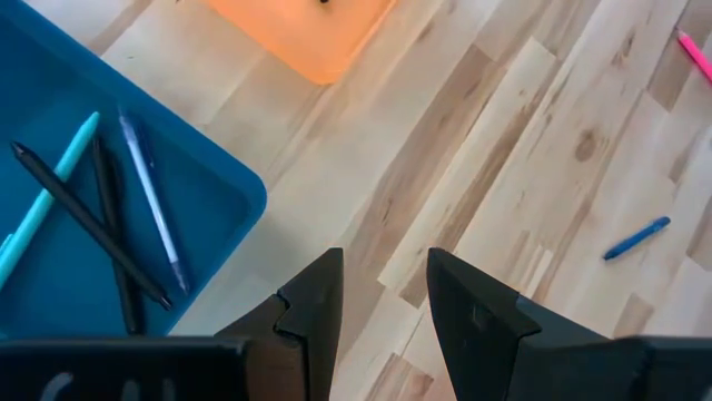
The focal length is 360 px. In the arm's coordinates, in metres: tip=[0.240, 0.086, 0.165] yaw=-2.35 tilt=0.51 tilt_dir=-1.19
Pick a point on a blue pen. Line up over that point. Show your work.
Blue pen: pixel (659, 224)
Spot straight below the gripper: (321, 254)
Gap right in the picture ≈ 0.345 m
Gap up in the picture ≈ 0.028 m
Picture right, in the arm's axes = (cos(yaw), sin(yaw)) = (cos(-2.35), sin(-2.35)) = (-0.703, -0.711)
Picture up, in the arm's axes = (-sin(yaw), cos(yaw)) = (0.711, -0.703)
Move = gap right * picture right + gap up * picture up = 0.345 * (-0.703, -0.711) + 0.028 * (0.711, -0.703) = (-0.223, -0.265) m
Goal = tip + move = (0.240, 0.086) + (-0.223, -0.265) = (0.017, -0.179) m
Distance to move = sqrt((-0.223)^2 + (-0.265)^2) = 0.346 m
Lined up before moving (within 0.02 m)? 0.346 >= 0.02, so no
